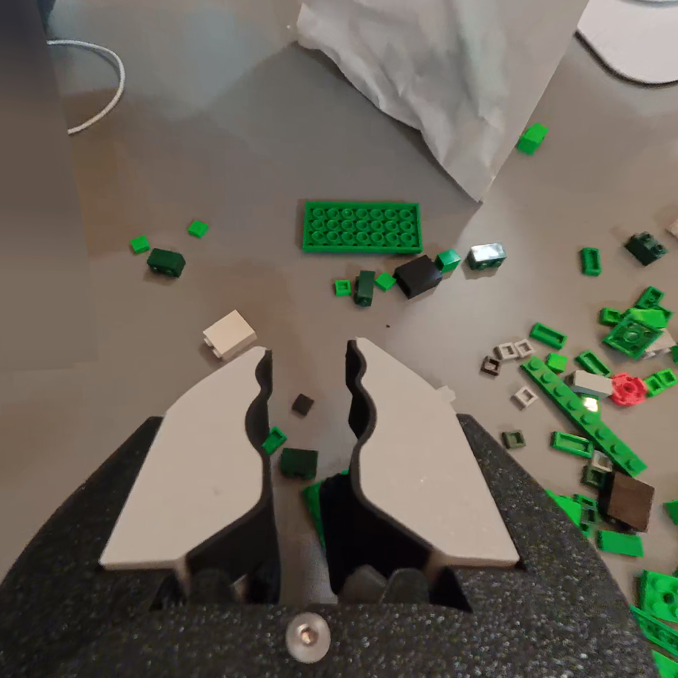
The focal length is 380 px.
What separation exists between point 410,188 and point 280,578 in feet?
0.719

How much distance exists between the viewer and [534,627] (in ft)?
0.171

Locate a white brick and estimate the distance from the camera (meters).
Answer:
(230, 334), 0.181 meters

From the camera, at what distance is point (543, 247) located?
0.225 metres

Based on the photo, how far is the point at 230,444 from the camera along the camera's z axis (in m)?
0.082

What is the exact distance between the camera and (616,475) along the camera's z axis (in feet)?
0.530

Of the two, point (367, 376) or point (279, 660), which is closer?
point (279, 660)

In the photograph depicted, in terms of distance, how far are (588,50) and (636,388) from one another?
0.261 m

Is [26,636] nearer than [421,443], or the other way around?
[26,636]

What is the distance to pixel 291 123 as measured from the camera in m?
0.259

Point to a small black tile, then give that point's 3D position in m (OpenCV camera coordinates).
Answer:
(302, 403), at (-0.018, 0.031, 0.171)

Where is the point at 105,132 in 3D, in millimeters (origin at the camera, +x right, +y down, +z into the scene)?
(-152, -130, 248)

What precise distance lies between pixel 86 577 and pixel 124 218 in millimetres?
213

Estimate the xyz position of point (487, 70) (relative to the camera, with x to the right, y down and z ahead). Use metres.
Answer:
(0.069, -0.125, 0.200)

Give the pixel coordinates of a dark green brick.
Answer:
(298, 462)

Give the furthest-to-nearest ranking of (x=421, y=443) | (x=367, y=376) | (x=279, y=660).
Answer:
(x=367, y=376) → (x=421, y=443) → (x=279, y=660)

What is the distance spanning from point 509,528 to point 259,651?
4.7cm

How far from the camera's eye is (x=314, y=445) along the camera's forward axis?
0.548ft

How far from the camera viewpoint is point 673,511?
162mm

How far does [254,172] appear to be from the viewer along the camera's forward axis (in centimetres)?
23.9
